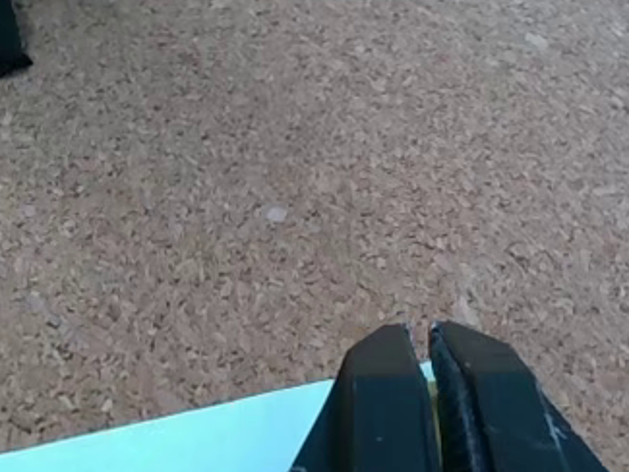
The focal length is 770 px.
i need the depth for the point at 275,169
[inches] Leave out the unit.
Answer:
5.5
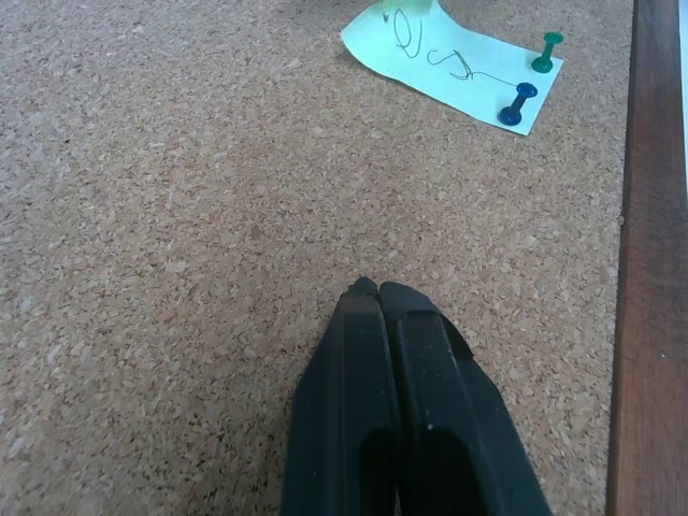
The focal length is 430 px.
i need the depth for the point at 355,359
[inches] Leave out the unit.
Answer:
2.6
